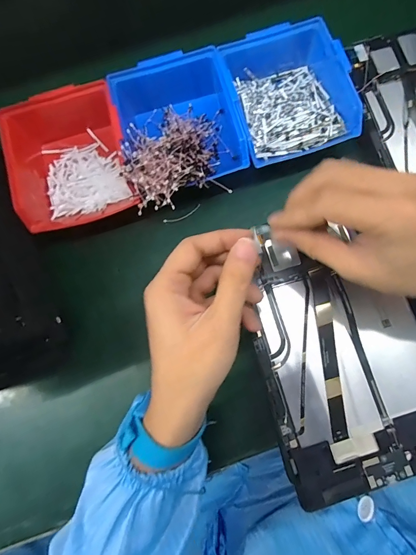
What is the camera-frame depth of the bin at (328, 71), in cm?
37.9
